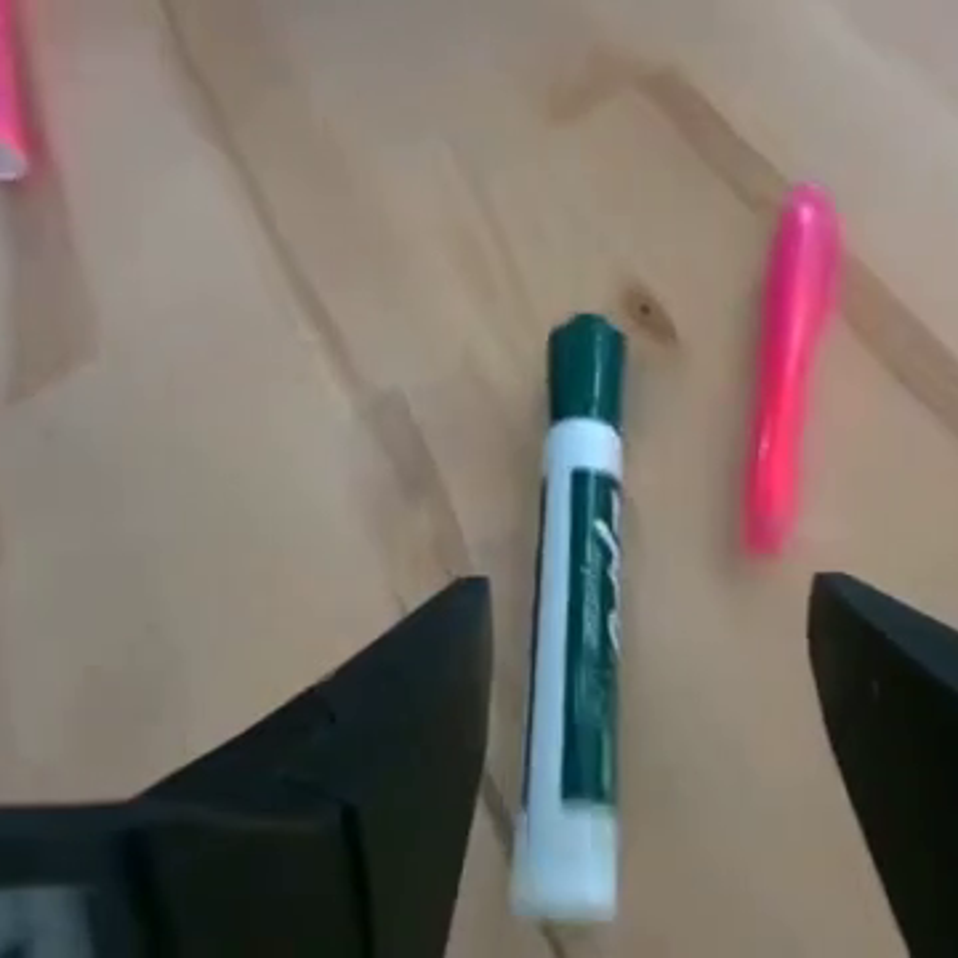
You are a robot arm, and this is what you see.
Suppose the pink marker at pixel column 786, row 360 and the white-barrelled green marker at pixel column 578, row 613 trade spots. Would the pink marker at pixel column 786, row 360 then be the one farther left in the image? yes
Seen from in front of a backlit sign showing this photo, does the pink marker at pixel column 786, row 360 appear to the left or right of the white-barrelled green marker at pixel column 578, row 613? right
